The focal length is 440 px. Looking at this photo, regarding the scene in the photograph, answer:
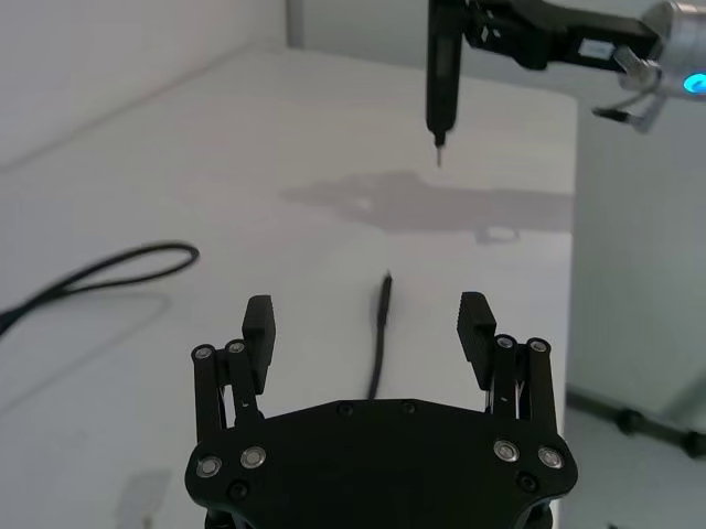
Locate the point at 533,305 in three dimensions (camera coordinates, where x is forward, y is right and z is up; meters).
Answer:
(0.298, 0.125, -0.028)

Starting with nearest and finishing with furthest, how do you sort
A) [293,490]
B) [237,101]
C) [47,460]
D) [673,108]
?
[293,490] → [47,460] → [237,101] → [673,108]

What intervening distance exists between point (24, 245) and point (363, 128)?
13.43 inches

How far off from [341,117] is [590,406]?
0.991 metres

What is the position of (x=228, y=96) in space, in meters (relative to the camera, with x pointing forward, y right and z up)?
(0.561, -0.160, 0.220)

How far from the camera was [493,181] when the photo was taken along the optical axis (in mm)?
415

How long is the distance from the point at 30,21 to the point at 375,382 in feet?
1.524

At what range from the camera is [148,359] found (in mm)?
259

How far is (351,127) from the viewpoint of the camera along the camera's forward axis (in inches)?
19.52

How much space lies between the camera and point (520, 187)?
0.408 m

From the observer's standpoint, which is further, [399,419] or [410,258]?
[410,258]

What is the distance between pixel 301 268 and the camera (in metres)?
0.324

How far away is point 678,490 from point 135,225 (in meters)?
1.183

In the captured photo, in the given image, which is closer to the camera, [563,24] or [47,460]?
[47,460]

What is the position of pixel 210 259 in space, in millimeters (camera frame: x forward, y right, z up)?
(327, -107, 5)

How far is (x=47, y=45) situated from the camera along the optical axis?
1.413ft

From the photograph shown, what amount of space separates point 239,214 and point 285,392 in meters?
0.179

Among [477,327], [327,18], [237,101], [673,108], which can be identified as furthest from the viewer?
[327,18]

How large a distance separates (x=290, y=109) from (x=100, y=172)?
8.93 inches

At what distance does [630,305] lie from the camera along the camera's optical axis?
858 mm

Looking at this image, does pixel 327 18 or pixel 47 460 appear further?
pixel 327 18

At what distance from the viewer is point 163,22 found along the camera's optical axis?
567 mm

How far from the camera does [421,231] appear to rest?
357 millimetres
